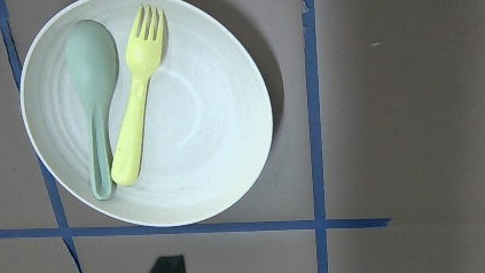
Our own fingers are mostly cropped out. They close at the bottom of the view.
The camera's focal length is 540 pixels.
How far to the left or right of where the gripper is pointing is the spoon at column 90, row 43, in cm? 18.5 cm left
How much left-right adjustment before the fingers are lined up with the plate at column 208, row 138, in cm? 10.2 cm left
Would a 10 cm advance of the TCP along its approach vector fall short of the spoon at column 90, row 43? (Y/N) Y
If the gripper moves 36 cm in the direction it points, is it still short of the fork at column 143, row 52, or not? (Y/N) N
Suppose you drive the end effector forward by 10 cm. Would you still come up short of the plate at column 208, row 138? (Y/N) Y
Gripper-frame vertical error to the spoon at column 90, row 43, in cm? 5.6 cm up
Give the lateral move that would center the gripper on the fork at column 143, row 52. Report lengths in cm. 14.1 cm left
